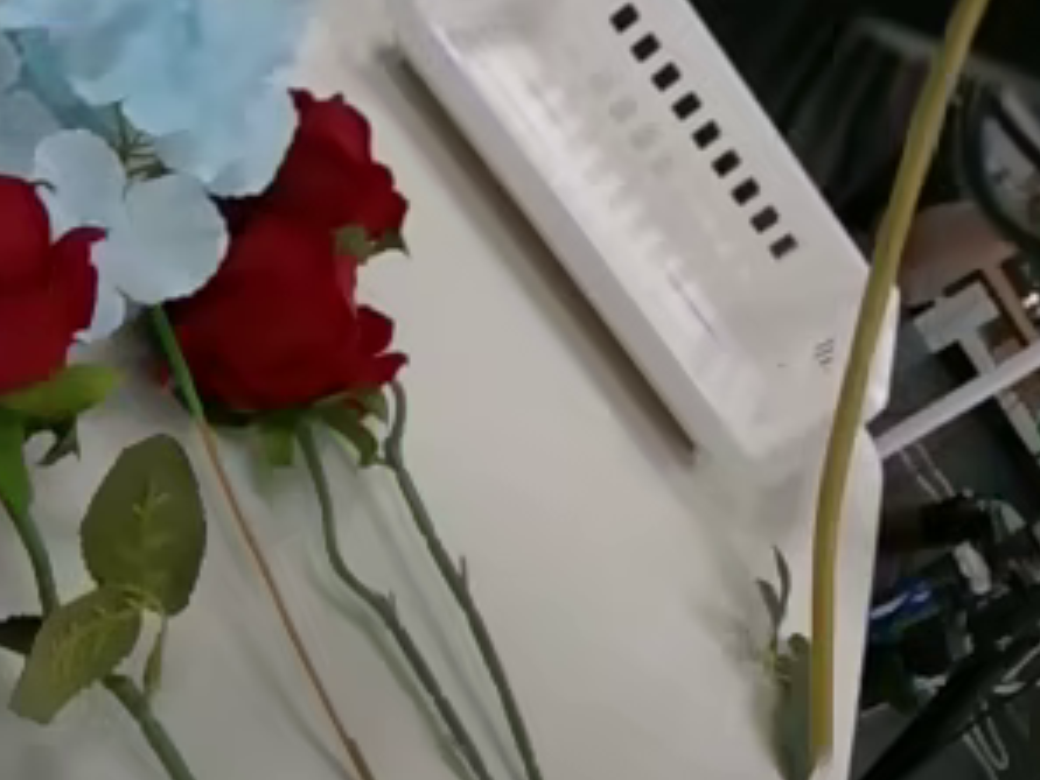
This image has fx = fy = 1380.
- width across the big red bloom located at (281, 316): 6.5 centimetres
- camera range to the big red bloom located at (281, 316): 46.7 centimetres
